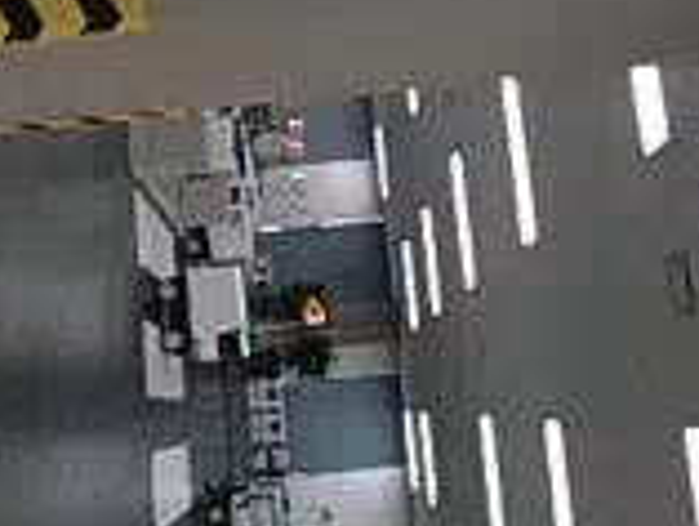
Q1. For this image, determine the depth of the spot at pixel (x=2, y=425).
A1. About 348 cm from the camera.

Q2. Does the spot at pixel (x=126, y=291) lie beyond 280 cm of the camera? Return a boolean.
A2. true

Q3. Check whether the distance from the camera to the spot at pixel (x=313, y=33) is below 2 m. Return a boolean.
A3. false

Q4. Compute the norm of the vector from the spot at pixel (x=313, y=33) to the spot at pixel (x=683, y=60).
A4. It comes to 120 cm.

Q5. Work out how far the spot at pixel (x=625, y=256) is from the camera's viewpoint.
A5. 491 cm, roughly.

